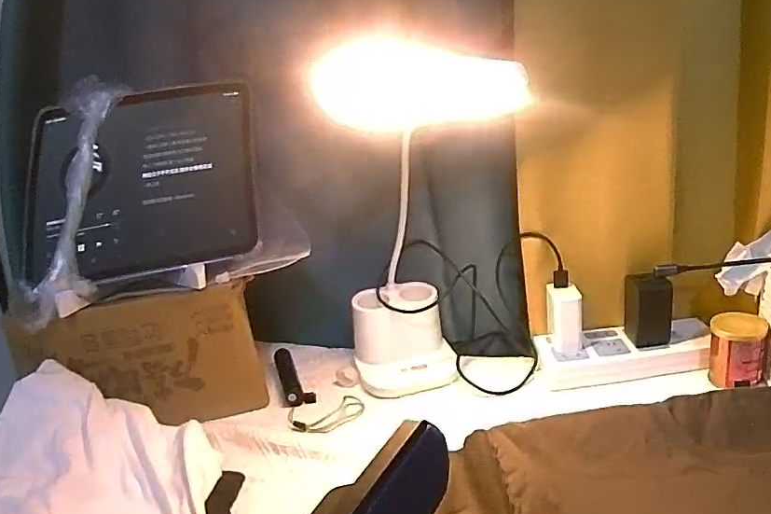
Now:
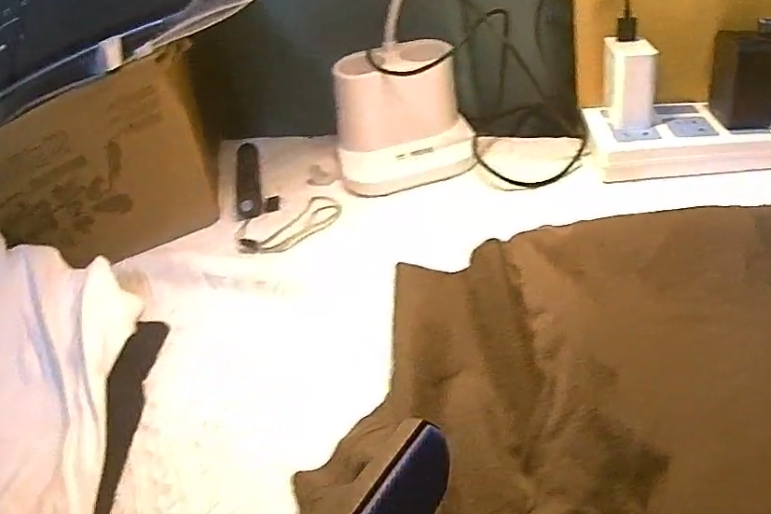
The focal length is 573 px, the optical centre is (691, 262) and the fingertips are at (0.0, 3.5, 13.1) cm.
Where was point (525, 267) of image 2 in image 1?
[500, 446]
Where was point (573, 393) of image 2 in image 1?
out of view
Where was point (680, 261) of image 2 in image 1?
[600, 441]
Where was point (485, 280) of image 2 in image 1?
[475, 455]
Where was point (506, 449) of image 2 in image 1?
out of view
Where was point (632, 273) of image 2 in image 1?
[569, 449]
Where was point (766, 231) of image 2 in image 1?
[659, 419]
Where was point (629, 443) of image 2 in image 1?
out of view
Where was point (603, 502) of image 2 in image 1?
out of view
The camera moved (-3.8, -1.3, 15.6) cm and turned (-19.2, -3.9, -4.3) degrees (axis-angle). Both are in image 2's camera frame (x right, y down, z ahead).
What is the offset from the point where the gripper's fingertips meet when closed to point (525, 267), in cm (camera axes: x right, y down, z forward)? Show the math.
Match in image 1: (500, 446)
Lens distortion: too large to triangulate
Estimated depth ≈ 25.2 cm
Right of the camera ≈ -7.5 cm
Down from the camera ≈ 0.2 cm
Offset = (right, down, depth) − fingertips = (-7.5, 0.2, 25.2) − (0.0, 3.5, 13.1) = (-7.5, -3.3, 12.1) cm
If I closed now, would that point be between the fingertips? no
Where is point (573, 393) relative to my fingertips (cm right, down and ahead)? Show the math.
Match in image 1: out of view, so can't triangulate
Estimated depth ≈ 20.6 cm
Right of the camera ≈ -4.4 cm
Down from the camera ≈ 4.8 cm
Offset = (right, down, depth) − fingertips = (-4.4, 4.8, 20.6) − (0.0, 3.5, 13.1) = (-4.4, 1.3, 7.5) cm
If I closed now, would that point be between the fingertips? no
